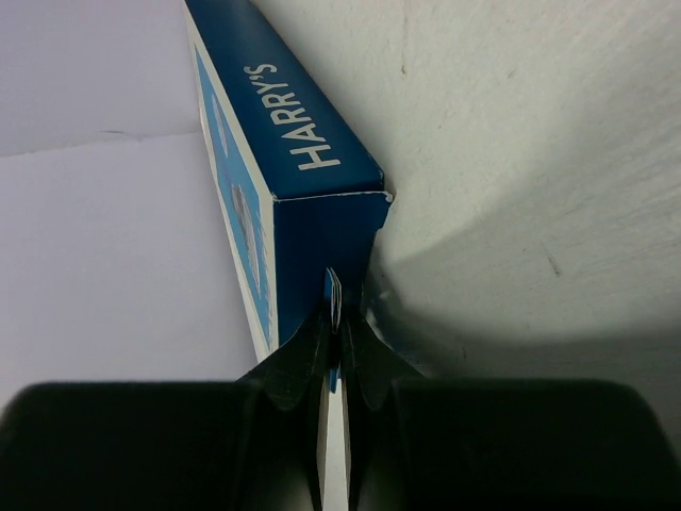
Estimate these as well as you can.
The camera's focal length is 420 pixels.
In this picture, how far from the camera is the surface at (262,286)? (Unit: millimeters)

168

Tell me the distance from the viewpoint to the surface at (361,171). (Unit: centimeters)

11.9

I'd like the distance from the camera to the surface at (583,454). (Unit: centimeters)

3.0

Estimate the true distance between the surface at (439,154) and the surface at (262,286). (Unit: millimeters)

100

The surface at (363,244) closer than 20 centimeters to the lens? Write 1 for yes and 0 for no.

1

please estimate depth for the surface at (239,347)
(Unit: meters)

0.796

